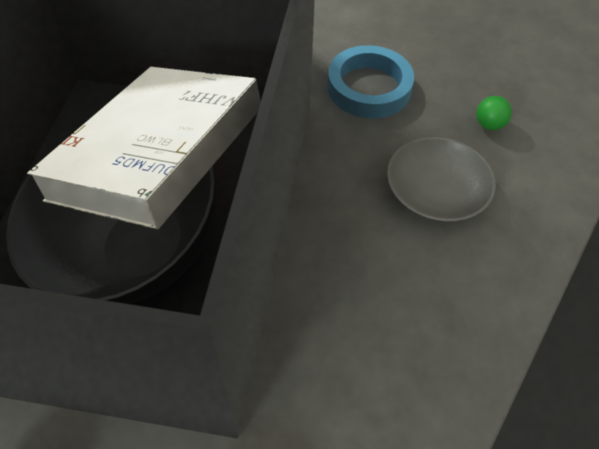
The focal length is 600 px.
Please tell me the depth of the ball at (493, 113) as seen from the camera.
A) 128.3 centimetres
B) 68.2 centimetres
B
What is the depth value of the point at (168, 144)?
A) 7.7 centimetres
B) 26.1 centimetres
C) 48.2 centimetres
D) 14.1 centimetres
C
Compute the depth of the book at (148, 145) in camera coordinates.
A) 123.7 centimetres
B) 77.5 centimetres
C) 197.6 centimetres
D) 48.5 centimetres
D
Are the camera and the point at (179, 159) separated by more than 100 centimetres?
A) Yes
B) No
B
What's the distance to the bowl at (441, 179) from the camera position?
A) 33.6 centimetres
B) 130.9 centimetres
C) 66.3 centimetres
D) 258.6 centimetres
C
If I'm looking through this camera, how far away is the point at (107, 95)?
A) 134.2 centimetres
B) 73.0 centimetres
B
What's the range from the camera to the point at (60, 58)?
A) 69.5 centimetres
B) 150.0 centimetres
A
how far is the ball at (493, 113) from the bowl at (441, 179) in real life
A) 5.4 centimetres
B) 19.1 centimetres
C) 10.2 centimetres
C
